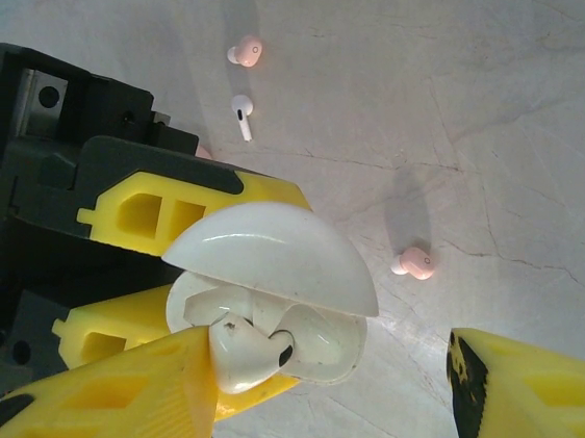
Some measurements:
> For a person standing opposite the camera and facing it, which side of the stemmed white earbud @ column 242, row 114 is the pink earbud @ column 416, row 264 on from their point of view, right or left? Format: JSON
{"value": "left"}
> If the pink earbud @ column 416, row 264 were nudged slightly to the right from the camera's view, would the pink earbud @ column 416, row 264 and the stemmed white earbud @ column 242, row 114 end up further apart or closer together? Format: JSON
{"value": "further apart"}
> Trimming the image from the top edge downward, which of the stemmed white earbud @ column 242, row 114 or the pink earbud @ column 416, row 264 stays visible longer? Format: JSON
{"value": "the pink earbud"}
